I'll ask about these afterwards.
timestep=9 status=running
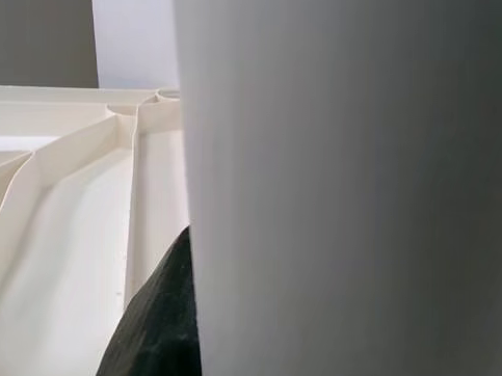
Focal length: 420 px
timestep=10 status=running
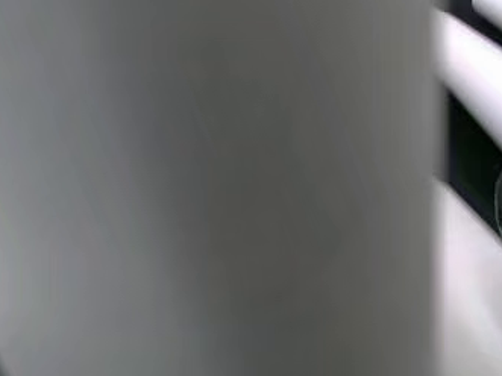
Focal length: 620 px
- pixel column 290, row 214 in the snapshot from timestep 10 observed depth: 62 mm
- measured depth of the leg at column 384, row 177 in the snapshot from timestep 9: 45 mm
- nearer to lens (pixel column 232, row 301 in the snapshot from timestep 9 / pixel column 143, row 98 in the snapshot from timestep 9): pixel column 232, row 301 in the snapshot from timestep 9
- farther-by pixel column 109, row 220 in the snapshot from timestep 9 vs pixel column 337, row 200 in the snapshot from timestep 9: 212 mm
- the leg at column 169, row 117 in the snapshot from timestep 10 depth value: 55 mm
